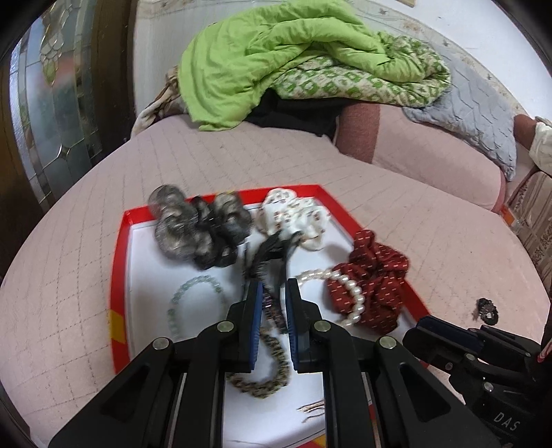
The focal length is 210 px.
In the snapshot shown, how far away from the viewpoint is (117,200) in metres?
0.258

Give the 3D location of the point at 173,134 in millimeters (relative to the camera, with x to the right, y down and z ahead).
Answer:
(-244, -232, 431)

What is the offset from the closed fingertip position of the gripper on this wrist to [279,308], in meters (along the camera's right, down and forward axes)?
(0.005, 0.029, 0.035)

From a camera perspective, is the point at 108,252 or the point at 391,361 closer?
the point at 391,361

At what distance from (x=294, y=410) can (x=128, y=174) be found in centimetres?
41.6

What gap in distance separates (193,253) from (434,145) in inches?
26.90

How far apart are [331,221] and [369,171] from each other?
275 mm

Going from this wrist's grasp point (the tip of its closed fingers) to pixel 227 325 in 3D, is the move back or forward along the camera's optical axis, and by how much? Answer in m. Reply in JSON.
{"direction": "back", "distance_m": 0.051}

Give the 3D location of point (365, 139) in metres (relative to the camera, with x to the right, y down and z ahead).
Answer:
(0.247, -0.249, 0.500)

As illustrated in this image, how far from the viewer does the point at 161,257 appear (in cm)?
19.5

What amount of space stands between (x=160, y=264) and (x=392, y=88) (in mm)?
652

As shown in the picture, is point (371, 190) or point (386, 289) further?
point (371, 190)

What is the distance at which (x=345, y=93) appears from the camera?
17.89 inches

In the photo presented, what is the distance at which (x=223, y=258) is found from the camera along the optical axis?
0.600 ft

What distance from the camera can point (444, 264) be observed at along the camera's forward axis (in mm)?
261

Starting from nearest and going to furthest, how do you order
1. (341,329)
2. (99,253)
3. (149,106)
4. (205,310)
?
(341,329), (205,310), (99,253), (149,106)

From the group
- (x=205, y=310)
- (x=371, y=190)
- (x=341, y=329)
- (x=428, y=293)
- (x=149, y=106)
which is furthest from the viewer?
(x=149, y=106)

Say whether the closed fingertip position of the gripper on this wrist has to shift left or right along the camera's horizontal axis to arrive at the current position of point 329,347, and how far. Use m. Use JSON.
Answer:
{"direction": "right", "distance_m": 0.020}

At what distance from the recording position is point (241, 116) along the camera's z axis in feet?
1.559

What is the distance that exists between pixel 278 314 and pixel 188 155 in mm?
346

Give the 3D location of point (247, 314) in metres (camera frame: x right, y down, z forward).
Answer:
(-0.012, 0.037, 0.089)

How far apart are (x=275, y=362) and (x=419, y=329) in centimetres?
10.5

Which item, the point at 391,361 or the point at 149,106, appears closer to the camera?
the point at 391,361

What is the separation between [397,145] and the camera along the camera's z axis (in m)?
0.489

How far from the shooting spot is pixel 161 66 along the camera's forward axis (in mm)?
634

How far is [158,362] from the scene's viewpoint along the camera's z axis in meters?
0.055

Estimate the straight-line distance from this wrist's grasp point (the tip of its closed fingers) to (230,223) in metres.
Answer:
0.077
